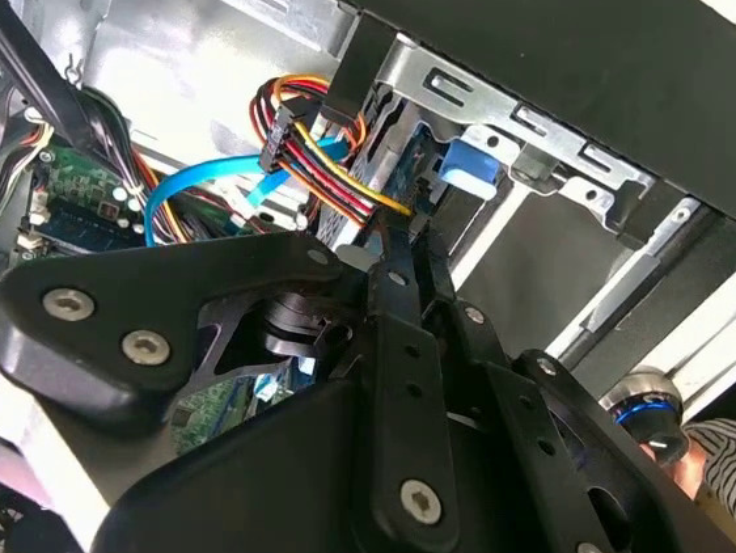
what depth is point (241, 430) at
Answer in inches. ~2.8 inches
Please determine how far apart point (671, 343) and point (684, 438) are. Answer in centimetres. ~7.2 centimetres
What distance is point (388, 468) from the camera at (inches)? ~2.6 inches
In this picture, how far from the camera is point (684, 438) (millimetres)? ~393 millimetres
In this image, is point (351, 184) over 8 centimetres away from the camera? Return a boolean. true
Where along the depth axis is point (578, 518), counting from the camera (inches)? ~2.8 inches
